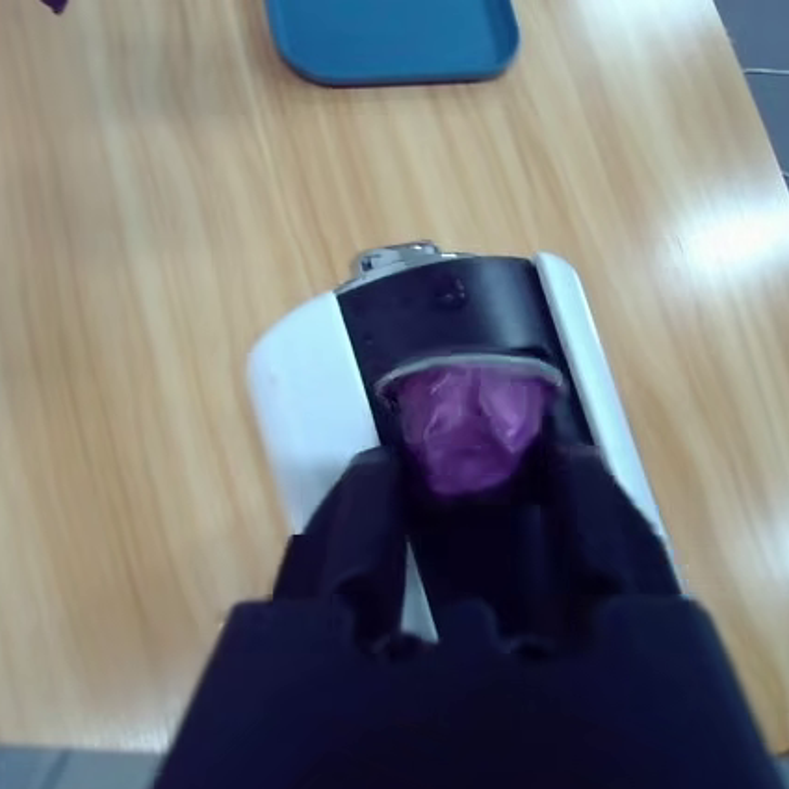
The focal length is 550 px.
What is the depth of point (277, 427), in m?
0.14
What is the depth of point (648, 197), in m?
0.40
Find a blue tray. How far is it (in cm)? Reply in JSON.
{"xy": [336, 41], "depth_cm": 36.1}
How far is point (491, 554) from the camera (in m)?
0.11
